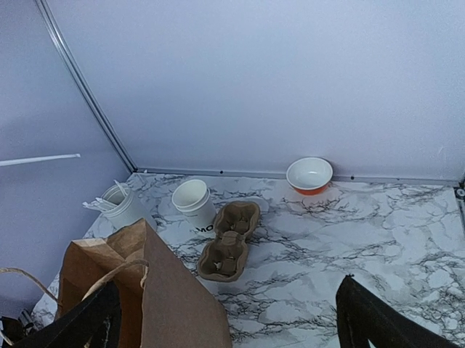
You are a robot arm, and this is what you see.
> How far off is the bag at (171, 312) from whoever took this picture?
23.1 cm.
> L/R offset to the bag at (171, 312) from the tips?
5.8 cm left.
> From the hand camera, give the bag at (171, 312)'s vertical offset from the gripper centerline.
14.5 cm down.
